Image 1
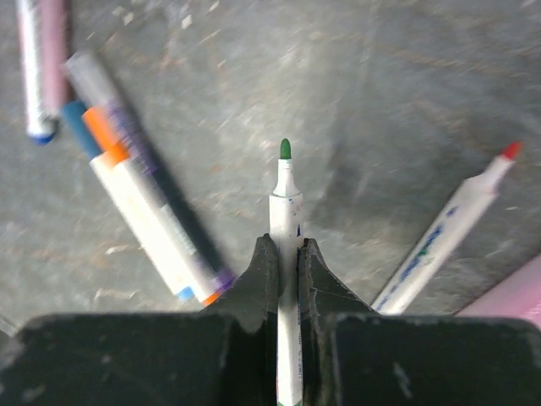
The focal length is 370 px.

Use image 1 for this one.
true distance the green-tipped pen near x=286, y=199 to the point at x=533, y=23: 0.101 meters.
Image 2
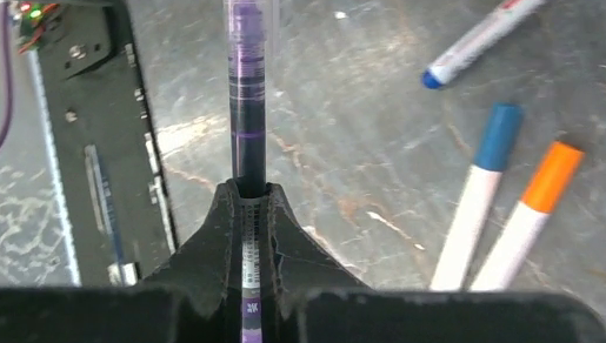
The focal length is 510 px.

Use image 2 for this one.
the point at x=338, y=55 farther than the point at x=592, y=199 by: 0.053 meters.
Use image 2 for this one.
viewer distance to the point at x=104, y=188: 0.390 meters.
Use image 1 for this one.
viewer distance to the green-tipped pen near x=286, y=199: 0.129 meters.
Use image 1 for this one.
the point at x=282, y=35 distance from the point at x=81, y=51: 0.108 meters.
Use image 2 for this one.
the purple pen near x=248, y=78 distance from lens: 0.131 meters.
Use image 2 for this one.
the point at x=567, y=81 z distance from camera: 0.227 meters.
